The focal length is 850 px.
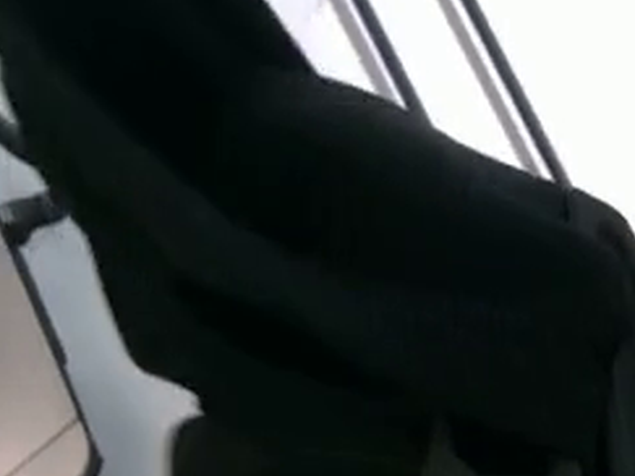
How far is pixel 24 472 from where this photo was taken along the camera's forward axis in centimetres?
62.7

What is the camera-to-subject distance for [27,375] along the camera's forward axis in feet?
2.11

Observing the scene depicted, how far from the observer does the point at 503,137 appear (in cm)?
103.3

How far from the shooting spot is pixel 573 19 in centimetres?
110.4

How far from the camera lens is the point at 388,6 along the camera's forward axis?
1.02 metres

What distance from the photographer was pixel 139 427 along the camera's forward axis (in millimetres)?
902

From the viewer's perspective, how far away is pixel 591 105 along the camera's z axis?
108.1 cm
